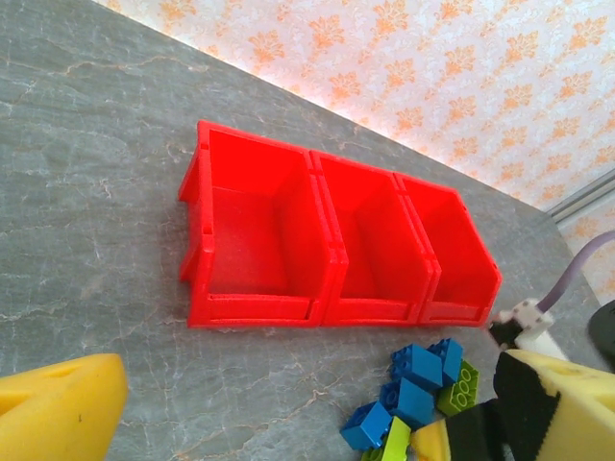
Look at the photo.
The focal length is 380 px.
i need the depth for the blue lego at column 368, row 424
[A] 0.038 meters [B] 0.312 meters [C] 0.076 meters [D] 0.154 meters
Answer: B
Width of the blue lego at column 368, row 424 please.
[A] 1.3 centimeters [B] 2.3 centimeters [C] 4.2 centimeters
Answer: C
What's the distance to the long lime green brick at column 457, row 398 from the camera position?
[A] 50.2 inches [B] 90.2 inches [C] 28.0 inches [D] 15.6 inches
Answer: D
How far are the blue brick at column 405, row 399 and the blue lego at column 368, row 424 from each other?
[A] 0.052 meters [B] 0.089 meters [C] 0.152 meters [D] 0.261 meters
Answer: A
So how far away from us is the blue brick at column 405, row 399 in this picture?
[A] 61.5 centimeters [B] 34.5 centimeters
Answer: B
